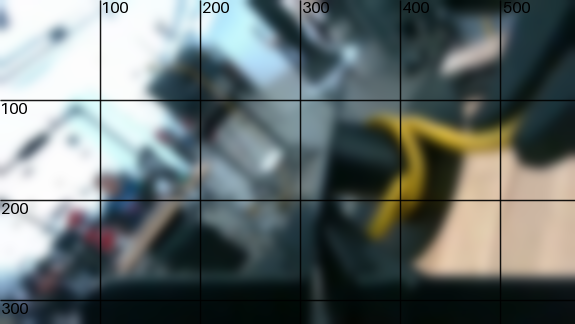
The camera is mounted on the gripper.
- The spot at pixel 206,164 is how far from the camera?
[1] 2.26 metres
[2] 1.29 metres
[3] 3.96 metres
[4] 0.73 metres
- [1] 2.26 metres
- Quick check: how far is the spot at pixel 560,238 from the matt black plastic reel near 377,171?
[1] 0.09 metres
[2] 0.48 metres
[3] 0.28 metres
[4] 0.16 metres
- [3] 0.28 metres
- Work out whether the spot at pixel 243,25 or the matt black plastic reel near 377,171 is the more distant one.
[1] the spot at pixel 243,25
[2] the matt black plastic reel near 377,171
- [1] the spot at pixel 243,25
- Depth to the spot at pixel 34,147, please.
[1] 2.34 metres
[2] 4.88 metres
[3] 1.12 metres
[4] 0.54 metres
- [1] 2.34 metres
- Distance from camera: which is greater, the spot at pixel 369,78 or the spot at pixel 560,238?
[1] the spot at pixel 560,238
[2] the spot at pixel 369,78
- [2] the spot at pixel 369,78
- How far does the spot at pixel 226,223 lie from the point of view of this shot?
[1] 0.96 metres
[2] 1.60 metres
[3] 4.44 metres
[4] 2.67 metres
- [4] 2.67 metres
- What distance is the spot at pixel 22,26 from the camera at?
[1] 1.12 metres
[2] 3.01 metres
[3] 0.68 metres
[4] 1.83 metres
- [2] 3.01 metres
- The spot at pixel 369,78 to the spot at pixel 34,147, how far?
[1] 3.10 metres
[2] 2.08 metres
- [1] 3.10 metres
